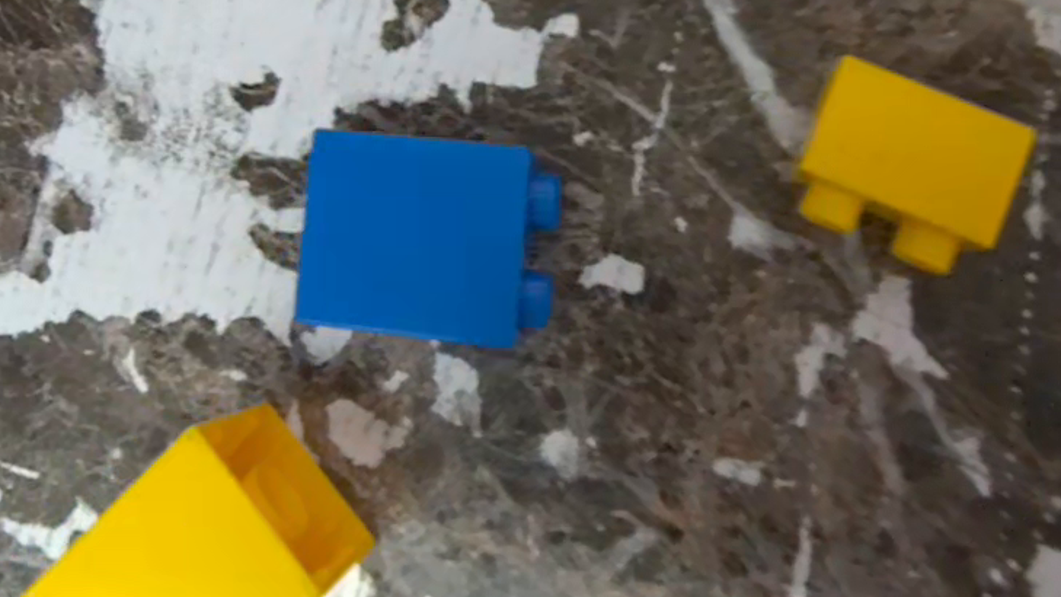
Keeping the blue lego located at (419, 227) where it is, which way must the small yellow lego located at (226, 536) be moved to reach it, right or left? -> right
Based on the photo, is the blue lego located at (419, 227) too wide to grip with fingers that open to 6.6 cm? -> no
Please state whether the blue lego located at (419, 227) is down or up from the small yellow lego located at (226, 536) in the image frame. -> up
